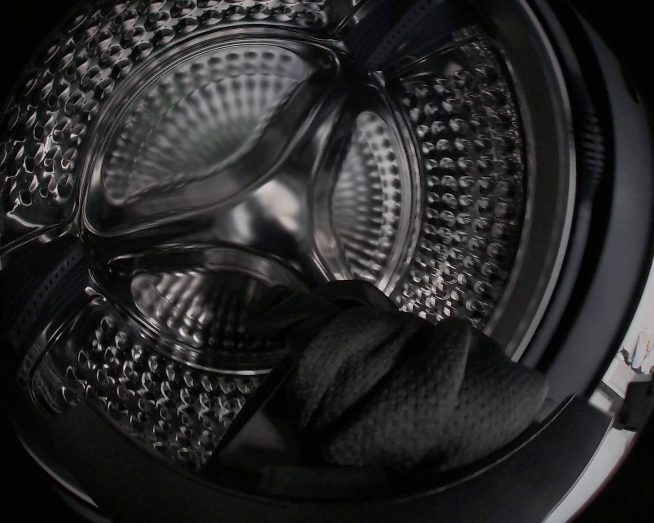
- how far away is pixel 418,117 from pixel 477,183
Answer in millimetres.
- About 131 mm apart.
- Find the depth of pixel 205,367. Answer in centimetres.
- I'd say 21 cm.
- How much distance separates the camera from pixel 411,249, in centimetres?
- Depth: 31 cm.
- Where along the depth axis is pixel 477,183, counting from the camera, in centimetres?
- It's roughly 18 cm from the lens.
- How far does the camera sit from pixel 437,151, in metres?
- Approximately 0.22 m.
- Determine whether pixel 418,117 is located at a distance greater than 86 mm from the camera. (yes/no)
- yes
